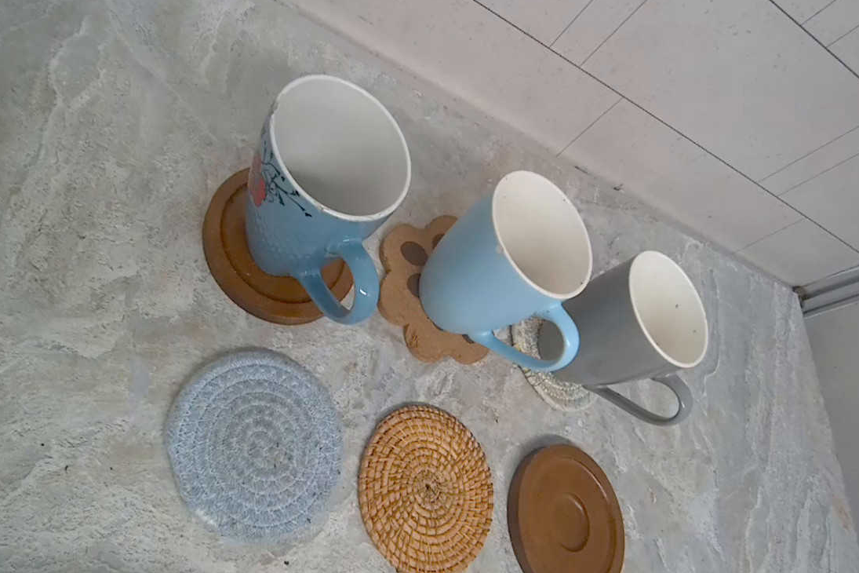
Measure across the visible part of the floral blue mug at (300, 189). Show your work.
Physical size ≈ 8.0 cm
Endpoints: (248, 175), (390, 215)
Size in the image = √((390 − 248)² + (215 − 175)²) = 148 px
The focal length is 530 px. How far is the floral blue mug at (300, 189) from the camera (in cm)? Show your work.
Depth = focal length × physical size / size in the image = 530 × 8.0 / 148 = 28.6 cm
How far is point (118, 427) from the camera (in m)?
0.29
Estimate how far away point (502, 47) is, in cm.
49.2
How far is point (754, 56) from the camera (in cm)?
47.0
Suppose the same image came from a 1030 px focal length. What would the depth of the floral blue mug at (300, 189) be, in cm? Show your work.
Depth = focal length × physical size / size in the image = 1030 × 8.0 / 148 = 55.7 cm
